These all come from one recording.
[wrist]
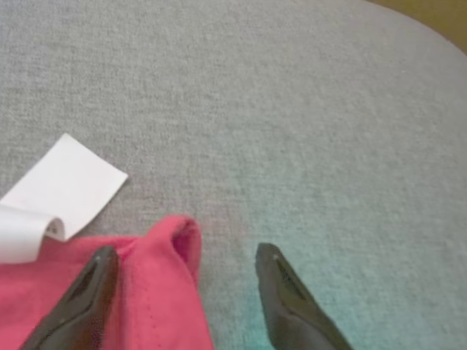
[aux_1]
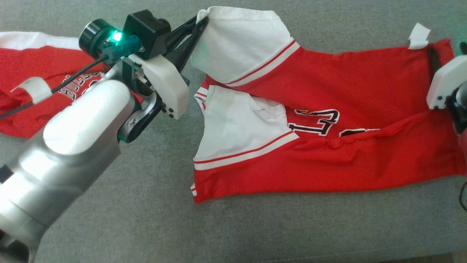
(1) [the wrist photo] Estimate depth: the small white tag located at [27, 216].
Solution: Approximately 0.081 meters
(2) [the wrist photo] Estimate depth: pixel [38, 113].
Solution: Approximately 0.114 meters
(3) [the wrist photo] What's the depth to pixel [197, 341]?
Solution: Approximately 0.080 meters
